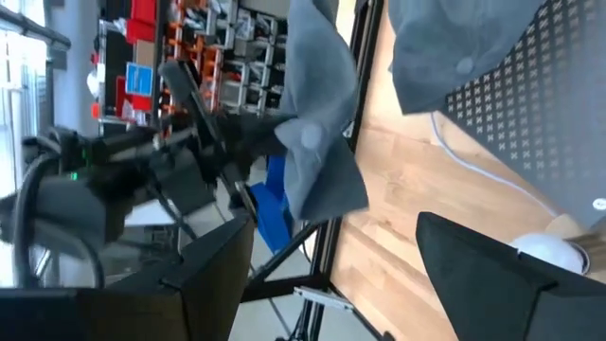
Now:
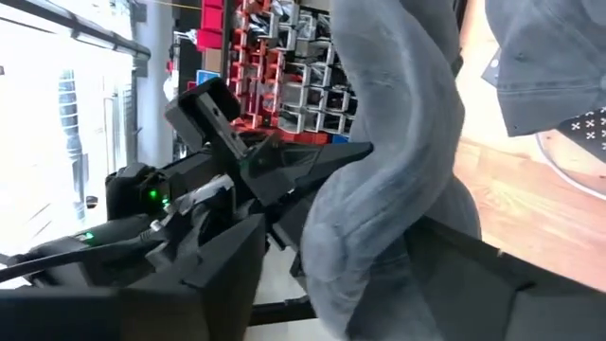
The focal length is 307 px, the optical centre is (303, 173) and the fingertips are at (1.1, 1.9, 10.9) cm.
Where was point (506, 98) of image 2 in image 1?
[397, 80]
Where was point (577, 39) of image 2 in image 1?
[441, 34]
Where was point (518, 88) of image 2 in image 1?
[405, 73]
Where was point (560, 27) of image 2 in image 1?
[431, 25]
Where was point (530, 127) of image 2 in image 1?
[416, 105]
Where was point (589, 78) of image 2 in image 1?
[449, 64]
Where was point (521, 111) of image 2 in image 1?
[407, 91]
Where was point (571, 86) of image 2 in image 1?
[438, 71]
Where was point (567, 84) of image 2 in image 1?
[436, 69]
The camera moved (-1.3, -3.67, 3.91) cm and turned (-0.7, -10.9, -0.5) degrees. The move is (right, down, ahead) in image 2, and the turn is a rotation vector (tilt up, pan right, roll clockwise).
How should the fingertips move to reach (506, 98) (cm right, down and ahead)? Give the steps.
In image 1: (397, 80)
Lens distortion: small
With the camera's turn undone = (397, 80) rotated by (0.7, 10.9, 0.5) degrees = (467, 69)
Disparity in x = 467 − 506 = -39 px
Pixels from centre = 467 − 303 = 164 px
Depth = (focal length × move right − pixels from centre × move ahead) / disparity = (307 × (-1.3) − 164 × 3.91) / (-39) = (-399.1 − 641.24) / (-39) = -1040.34 / (-39) = 26.7 cm
Right of the camera ≈ 17.9 cm
Down from the camera ≈ -6.7 cm
From the fingertips = (right, down, depth) − fingertips = (17.9, -6.7, 26.7) − (1.1, 1.9, 10.9) = (16.8, -8.6, 15.8) cm
Between the fingers? no
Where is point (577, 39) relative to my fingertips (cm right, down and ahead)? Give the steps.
In image 1: (441, 34)
Lens distortion: small
With the camera's turn undone = (441, 34) rotated by (0.7, 10.9, 0.5) degrees = (521, 15)
Disparity in x = 521 − 577 = -56 px
Pixels from centre = 521 − 303 = 218 px
Depth = (focal length × move right − pixels from centre × move ahead) / disparity = (307 × (-1.3) − 218 × 3.91) / (-56) = (-399.1 − 852.38) / (-56) = -1251.48 / (-56) = 22.3 cm
Right of the camera ≈ 20.1 cm
Down from the camera ≈ -9.9 cm
From the fingertips = (right, down, depth) − fingertips = (20.1, -9.9, 22.3) − (1.1, 1.9, 10.9) = (19.0, -11.8, 11.4) cm
Between the fingers? no
